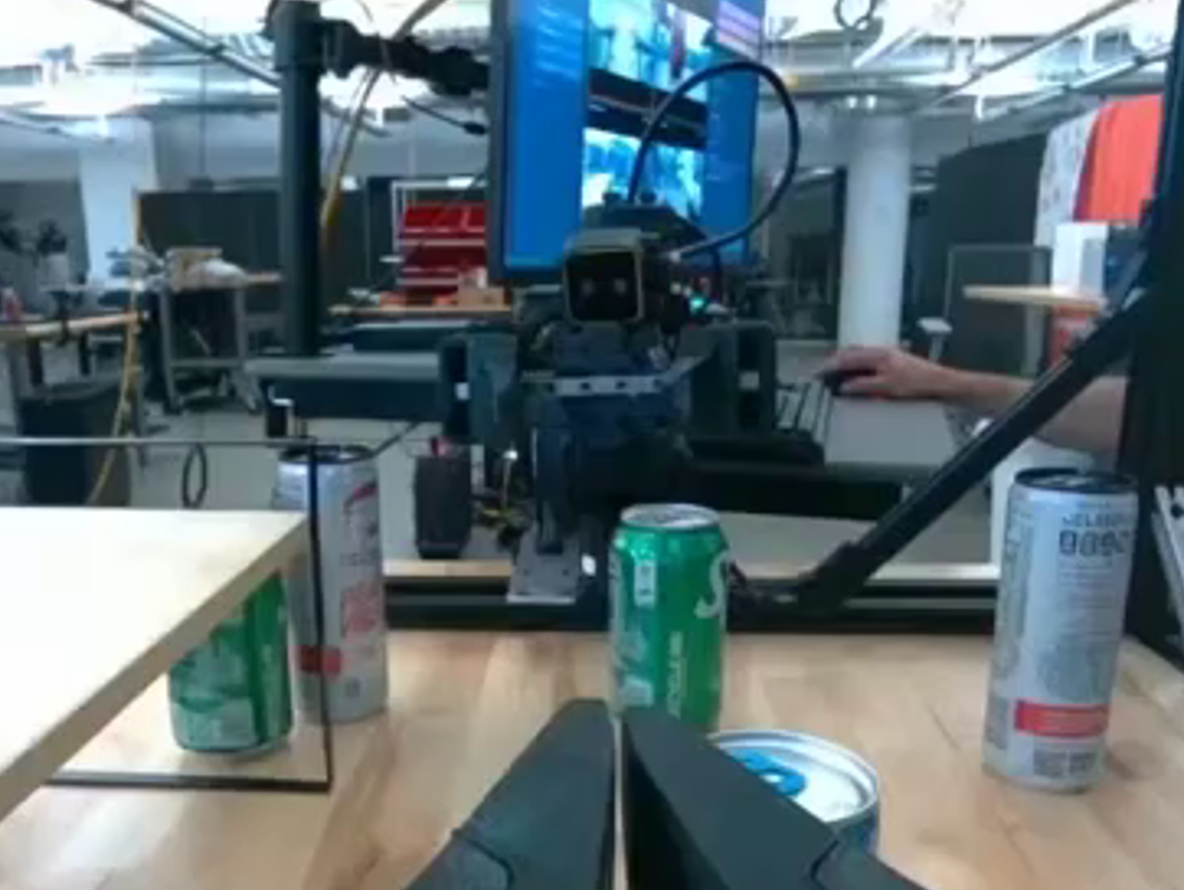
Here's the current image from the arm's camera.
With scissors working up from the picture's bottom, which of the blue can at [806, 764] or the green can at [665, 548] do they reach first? the blue can
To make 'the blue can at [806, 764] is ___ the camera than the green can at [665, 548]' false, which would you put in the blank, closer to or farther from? farther from
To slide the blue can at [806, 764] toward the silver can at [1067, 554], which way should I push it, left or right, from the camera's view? right
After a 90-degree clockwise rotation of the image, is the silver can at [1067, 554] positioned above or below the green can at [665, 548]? below
